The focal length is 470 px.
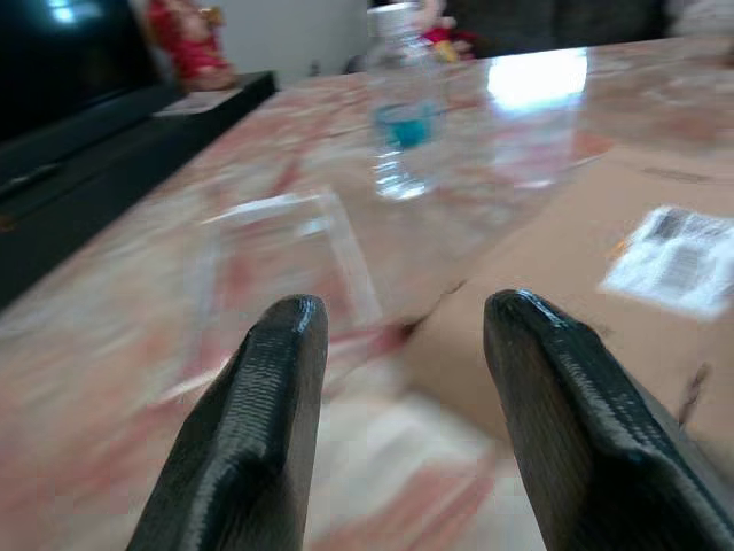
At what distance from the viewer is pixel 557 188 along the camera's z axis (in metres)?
0.35

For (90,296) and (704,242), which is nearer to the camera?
(704,242)

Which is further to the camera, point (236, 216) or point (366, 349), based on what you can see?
point (236, 216)

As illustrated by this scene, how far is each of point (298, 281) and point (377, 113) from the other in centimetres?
14.7

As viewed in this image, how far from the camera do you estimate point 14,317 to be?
0.32m

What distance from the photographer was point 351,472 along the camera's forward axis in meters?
0.18

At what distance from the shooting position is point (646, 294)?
222mm

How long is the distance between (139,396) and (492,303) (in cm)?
20.6

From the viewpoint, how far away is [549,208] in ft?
1.01

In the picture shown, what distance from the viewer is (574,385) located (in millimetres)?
63

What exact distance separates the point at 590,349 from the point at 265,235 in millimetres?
315

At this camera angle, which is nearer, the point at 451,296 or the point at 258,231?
the point at 451,296

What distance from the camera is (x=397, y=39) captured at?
1.065 feet

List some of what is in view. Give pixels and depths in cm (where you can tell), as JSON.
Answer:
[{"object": "clear plastic tray", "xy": [288, 247]}, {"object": "small water bottle", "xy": [405, 116]}, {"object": "flat brown cardboard sheet", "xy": [596, 264], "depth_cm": 24.8}, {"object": "white label", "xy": [678, 260], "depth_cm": 24.3}]

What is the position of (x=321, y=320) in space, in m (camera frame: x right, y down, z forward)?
(-0.011, 0.010, 0.101)

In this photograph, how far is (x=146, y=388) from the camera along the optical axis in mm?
241

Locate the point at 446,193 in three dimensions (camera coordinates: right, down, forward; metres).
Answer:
(0.061, -0.066, 0.382)

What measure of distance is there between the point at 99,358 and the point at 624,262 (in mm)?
296
